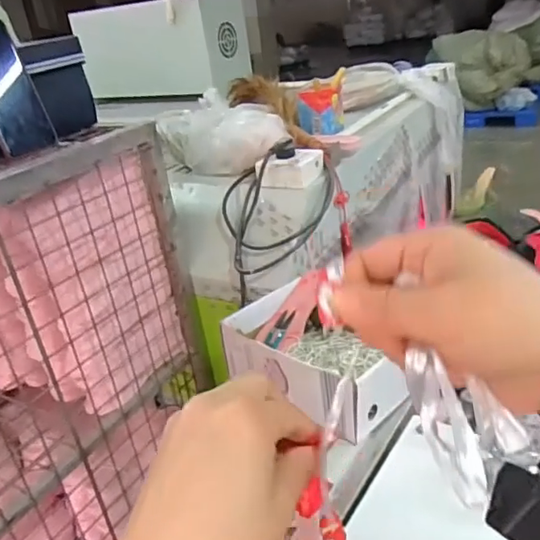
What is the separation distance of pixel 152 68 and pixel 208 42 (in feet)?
0.80

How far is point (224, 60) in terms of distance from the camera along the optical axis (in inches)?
72.47

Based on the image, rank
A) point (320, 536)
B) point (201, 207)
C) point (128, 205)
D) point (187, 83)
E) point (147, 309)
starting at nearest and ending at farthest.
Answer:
point (320, 536) < point (128, 205) < point (147, 309) < point (201, 207) < point (187, 83)

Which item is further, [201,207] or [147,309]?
[201,207]

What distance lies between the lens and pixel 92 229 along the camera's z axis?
2.375ft

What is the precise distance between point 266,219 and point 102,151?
276 mm

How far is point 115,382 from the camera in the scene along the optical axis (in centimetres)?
80.0

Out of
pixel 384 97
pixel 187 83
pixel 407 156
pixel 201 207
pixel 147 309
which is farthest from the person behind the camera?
pixel 187 83

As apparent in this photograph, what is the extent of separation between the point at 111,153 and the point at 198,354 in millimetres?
387

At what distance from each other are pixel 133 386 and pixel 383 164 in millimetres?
690

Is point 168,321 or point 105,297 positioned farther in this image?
point 168,321

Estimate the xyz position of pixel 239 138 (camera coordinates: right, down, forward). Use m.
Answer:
(-0.054, -0.228, 0.919)

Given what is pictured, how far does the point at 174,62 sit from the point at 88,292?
4.382 ft

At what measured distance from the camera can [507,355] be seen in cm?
20.3

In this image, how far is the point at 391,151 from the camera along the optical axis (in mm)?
1180

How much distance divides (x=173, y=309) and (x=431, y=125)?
91.7 centimetres

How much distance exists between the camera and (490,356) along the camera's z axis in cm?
20.6

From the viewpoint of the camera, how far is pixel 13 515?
0.67 m

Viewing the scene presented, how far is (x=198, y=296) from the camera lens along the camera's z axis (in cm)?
90.8

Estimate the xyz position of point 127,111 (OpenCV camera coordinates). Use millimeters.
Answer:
(-522, -581, 1941)

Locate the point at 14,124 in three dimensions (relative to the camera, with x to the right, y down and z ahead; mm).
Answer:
(-319, -182, 661)

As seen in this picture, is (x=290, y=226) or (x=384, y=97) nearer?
(x=290, y=226)

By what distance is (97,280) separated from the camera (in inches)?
29.41
